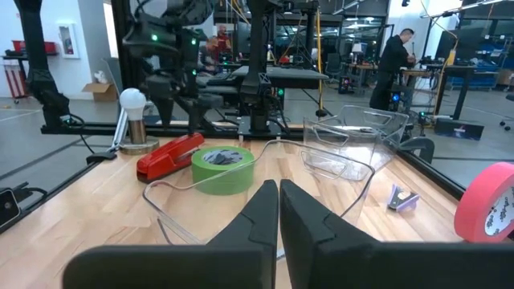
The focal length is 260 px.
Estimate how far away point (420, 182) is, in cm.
53.7
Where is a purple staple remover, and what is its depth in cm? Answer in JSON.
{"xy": [398, 204], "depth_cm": 43.6}
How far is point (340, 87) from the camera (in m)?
5.50
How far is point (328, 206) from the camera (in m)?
0.45
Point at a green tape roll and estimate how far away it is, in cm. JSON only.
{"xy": [214, 160], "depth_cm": 50.2}
